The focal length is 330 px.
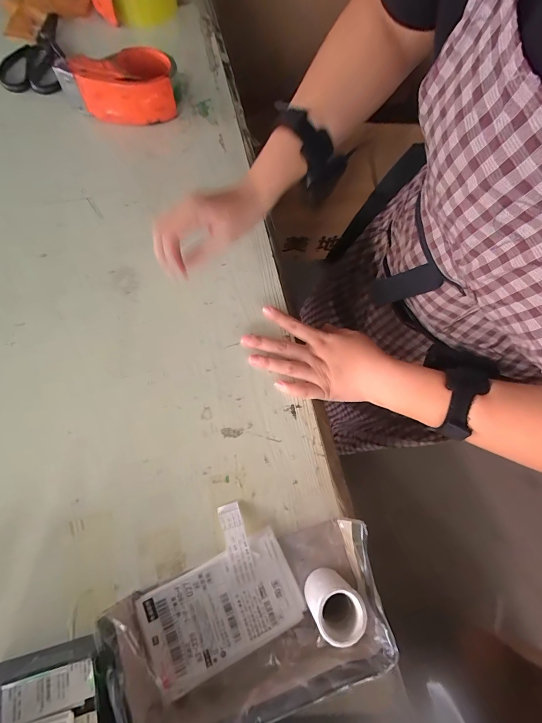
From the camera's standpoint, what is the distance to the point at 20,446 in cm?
34.7

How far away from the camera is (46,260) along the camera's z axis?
0.428 metres

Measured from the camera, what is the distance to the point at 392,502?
1.504 m

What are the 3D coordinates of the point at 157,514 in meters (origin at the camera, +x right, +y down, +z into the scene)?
(-0.114, 0.154, 0.336)

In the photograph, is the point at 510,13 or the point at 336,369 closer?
the point at 510,13

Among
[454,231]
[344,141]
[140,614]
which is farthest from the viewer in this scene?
[344,141]

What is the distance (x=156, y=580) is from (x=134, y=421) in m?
0.155

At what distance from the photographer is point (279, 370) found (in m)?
0.382

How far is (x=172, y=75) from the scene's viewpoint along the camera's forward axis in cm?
48.7

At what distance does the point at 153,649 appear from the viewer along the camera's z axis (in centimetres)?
29.4

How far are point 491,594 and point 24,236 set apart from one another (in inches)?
70.13

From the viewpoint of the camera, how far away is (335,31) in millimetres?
325

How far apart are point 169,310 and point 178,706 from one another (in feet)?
1.237

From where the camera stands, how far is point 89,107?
50.2 cm

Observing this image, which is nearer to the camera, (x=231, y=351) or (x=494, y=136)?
(x=494, y=136)

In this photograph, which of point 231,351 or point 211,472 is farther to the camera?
point 231,351

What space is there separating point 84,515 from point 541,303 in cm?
42.8

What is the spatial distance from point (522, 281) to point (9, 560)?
1.611 ft

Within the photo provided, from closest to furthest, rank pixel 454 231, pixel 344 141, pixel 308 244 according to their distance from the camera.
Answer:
pixel 454 231 → pixel 344 141 → pixel 308 244

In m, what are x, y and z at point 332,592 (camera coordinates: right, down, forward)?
(0.050, 0.187, 0.270)

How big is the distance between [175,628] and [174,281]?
0.363 metres

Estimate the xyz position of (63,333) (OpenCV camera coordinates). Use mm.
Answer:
(-247, -34, 395)

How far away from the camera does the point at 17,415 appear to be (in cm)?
35.8
